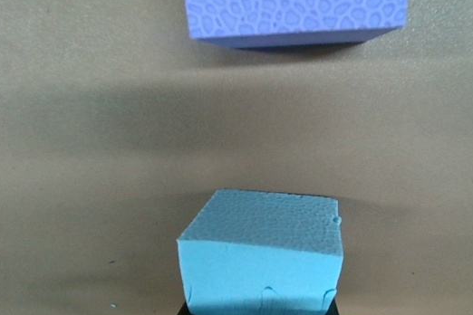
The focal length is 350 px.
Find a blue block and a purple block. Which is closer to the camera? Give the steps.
Blue block: pixel (261, 248), depth ~ 12.3 cm
Purple block: pixel (293, 6), depth ~ 8.3 cm
Compare the depths: 8.3 < 12.3
Closer: purple block
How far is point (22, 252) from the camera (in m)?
0.18
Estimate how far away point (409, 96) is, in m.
0.15
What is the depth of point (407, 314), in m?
0.18
